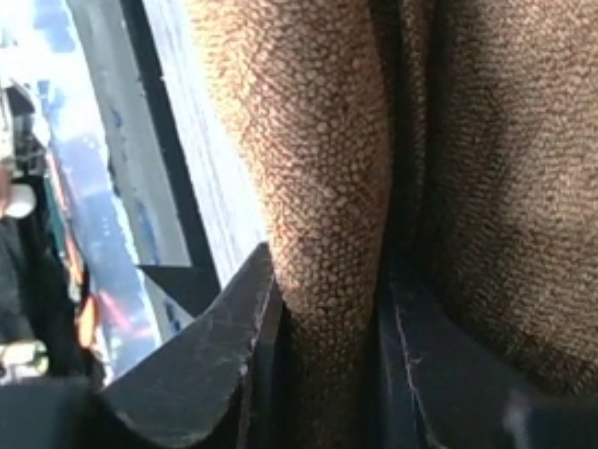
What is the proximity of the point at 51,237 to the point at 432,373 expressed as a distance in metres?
1.051

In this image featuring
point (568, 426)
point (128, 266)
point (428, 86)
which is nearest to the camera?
point (568, 426)

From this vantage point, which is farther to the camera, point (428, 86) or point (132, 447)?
point (428, 86)

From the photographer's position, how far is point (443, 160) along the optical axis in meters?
0.121

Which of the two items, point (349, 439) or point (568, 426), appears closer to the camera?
point (568, 426)

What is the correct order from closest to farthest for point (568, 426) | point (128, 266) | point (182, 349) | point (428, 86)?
1. point (568, 426)
2. point (182, 349)
3. point (428, 86)
4. point (128, 266)

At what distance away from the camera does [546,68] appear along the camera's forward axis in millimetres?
96

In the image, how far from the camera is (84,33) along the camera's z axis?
0.418 meters

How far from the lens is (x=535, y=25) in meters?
0.095

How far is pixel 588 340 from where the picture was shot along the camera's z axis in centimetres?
10.1

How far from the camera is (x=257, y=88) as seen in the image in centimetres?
10.3

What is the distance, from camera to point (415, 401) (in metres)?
0.081

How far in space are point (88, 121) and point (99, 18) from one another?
13.1 cm

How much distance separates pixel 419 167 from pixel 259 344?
0.126 feet

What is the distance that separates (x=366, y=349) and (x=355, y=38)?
0.134 ft

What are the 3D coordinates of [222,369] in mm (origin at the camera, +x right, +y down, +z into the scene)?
(-8, 15, 91)

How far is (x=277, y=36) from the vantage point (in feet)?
0.330

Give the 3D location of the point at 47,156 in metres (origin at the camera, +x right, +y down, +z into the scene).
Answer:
(-0.224, -0.062, 0.780)

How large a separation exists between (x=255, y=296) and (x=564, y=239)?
0.041 metres

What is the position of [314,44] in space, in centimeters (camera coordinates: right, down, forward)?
(0.2, -2.1, 10.0)

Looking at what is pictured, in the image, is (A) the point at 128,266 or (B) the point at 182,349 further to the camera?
(A) the point at 128,266

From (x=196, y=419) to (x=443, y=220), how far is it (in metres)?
0.060

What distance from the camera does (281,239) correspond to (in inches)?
4.33
